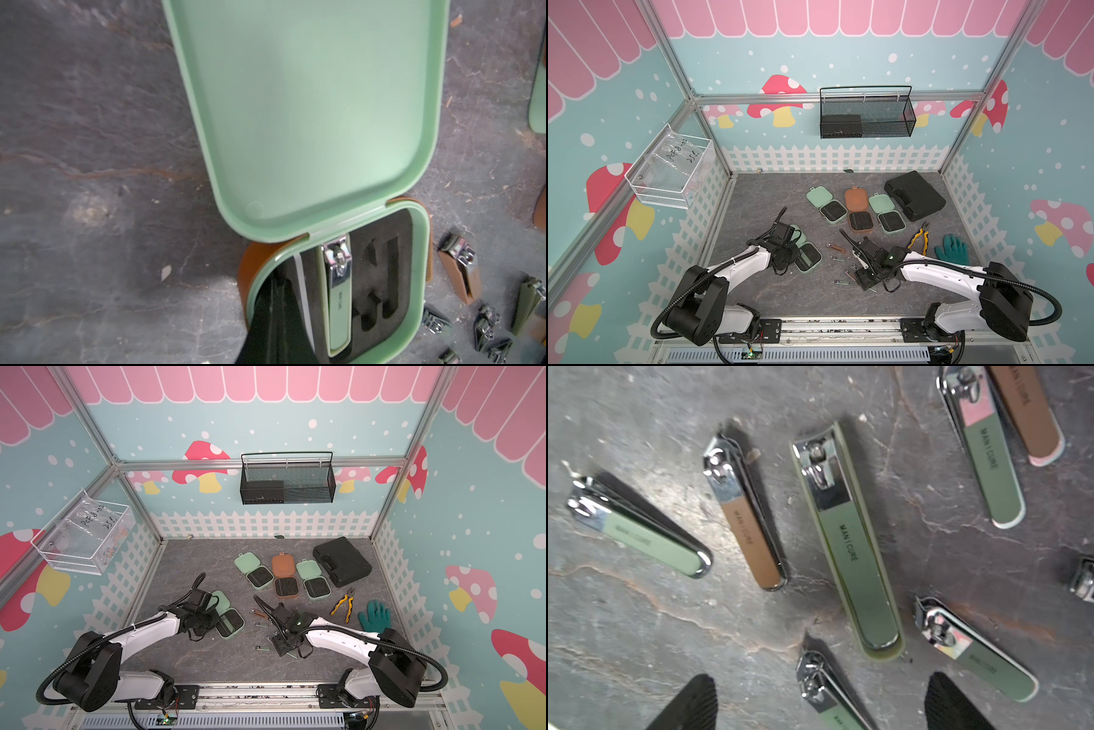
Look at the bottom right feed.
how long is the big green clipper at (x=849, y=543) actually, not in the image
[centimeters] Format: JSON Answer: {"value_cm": 8.3}
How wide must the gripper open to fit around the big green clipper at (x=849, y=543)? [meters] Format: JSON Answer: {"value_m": 0.018}
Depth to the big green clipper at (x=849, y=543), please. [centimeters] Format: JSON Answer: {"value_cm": 11.0}
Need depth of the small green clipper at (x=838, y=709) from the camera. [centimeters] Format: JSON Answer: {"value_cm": 12.5}
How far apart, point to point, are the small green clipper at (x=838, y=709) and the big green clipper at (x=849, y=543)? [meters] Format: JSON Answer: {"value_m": 0.064}
